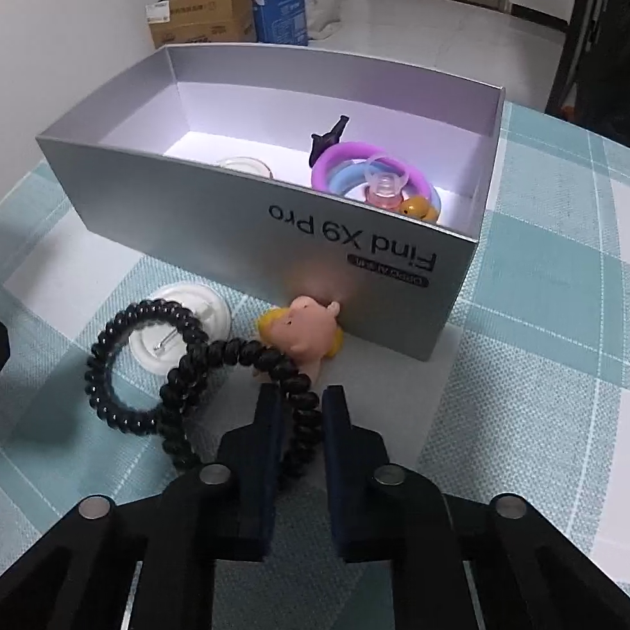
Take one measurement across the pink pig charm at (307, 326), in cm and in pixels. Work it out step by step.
Actual size ~ 2.1 cm
Edges: (284, 353), (327, 305)
Size in the image = sqrt((327 - 284)**2 + (353 - 305)**2) = 64 px
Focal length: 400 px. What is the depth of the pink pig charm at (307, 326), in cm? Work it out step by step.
Depth = focal length * actual size / size in the image = 400 * 2.1 / 64 = 13.1 cm
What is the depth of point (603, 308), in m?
0.138
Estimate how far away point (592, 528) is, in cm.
9.0
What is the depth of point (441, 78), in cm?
14.1
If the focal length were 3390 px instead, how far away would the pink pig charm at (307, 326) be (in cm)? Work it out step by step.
Depth = focal length * actual size / size in the image = 3390 * 2.1 / 64 = 111.2 cm
